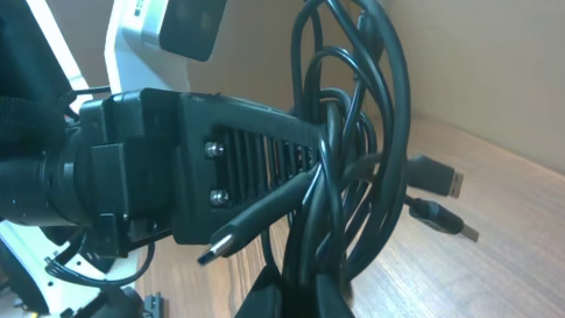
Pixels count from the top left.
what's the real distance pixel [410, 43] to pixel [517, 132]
13.9 inches.

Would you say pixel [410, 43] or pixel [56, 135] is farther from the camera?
Pixel [410, 43].

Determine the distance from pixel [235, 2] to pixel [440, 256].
27.9 inches.

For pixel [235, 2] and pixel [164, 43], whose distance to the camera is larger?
Pixel [235, 2].

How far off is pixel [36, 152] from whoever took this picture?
8.0 inches.

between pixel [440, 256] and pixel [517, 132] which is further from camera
Pixel [517, 132].

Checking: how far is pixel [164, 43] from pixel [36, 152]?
3.7 inches.

